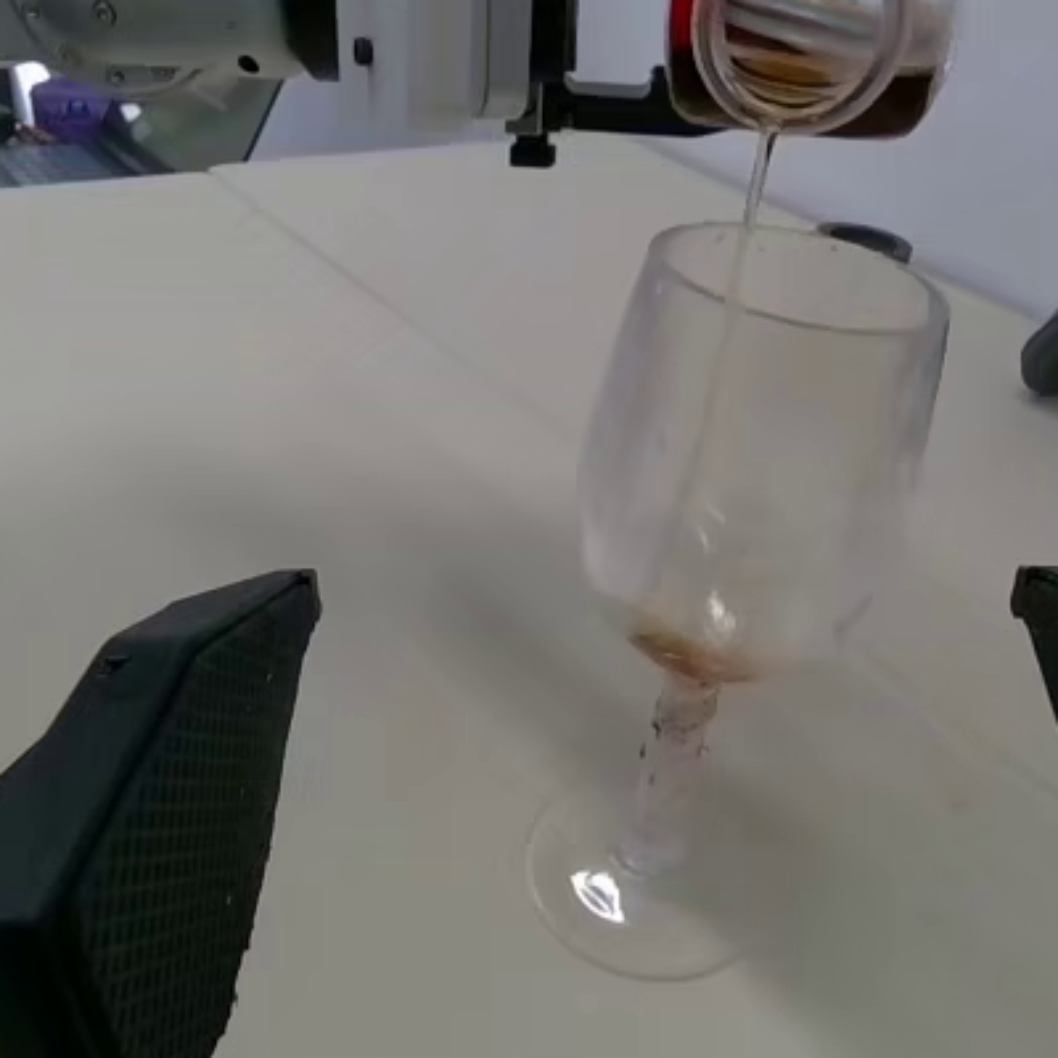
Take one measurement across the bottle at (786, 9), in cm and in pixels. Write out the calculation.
True size ≈ 5.2 cm
Edges: (669, 0), (954, 24)
Apparent size = √((954 - 669)² + (24 - 0)²) = 286 px
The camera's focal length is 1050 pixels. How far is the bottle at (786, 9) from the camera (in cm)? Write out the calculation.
Depth = focal length × true size / apparent size = 1050 × 5.2 / 286 = 19.1 cm
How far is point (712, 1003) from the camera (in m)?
0.258
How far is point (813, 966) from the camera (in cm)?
26.8
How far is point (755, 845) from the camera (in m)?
0.298
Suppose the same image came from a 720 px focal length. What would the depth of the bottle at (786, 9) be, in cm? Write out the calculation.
Depth = focal length × true size / apparent size = 720 × 5.2 / 286 = 13.1 cm
